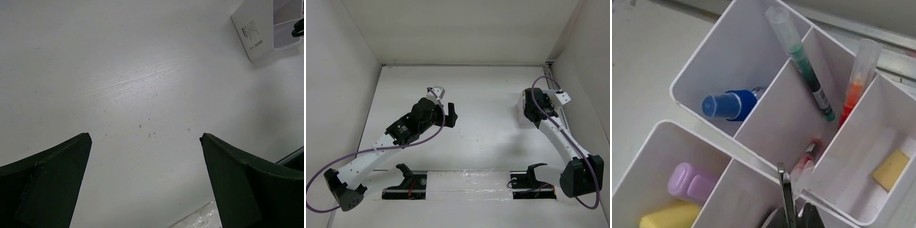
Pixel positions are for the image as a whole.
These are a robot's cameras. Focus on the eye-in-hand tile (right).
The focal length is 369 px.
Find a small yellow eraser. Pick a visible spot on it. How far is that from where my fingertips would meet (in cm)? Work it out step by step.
Where the fingertips would meet: pixel (799, 215), depth ≈ 14.9 cm
Small yellow eraser: pixel (891, 169), depth ≈ 30.6 cm
Ahead = object depth − fingertip depth = 30.6 − 14.9 = 15.7 cm
Right of the fingertips ≈ 7.0 cm
Down from the fingertips ≈ -1.8 cm
Total distance = √(ahead² + right² + down²) = √(15.7² + 7.0² + (-1.8)²) = 17.3 cm
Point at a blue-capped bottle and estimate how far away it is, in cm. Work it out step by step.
Position in the image: (729, 105)
Edge pixels: (730, 90), (730, 120)
Apparent size = 120 − 90 = 30 px
Real size ≈ 2.0 cm
Depth = focal length × real size ÷ apparent size = 369 × 2.0 ÷ 30 = 24.6 cm
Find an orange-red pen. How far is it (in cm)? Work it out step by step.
Position in the image: (855, 83)
Edge pixels: (851, 111), (871, 41)
Apparent size = √((871 − 851)² + (111 − 41)²) = 73 px
Real size ≈ 4.9 cm
Depth = focal length × real size ÷ apparent size = 369 × 4.9 ÷ 73 = 24.8 cm
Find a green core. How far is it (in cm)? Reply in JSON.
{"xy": [802, 61], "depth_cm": 24.2}
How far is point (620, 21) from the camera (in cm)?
46.0
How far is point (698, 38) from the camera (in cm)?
42.0
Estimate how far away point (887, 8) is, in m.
0.37
